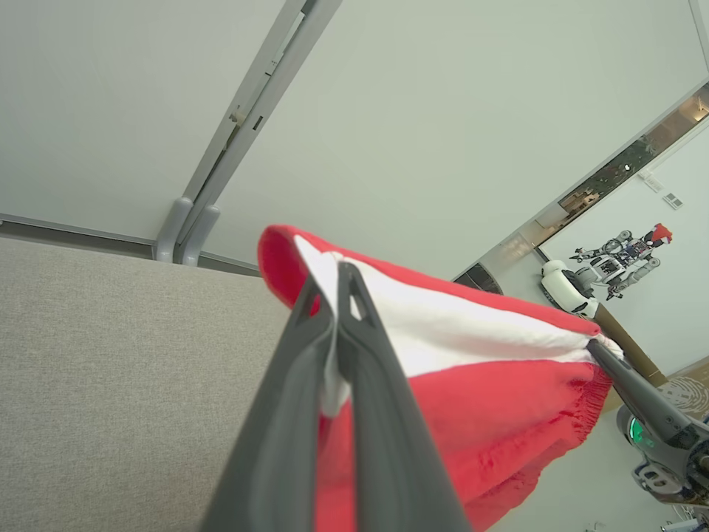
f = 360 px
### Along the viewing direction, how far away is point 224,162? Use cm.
76.7

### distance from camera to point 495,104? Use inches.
35.6

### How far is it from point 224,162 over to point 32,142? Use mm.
349

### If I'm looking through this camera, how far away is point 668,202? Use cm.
364.2

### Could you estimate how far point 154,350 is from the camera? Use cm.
40.9

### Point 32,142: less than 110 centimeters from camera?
Yes

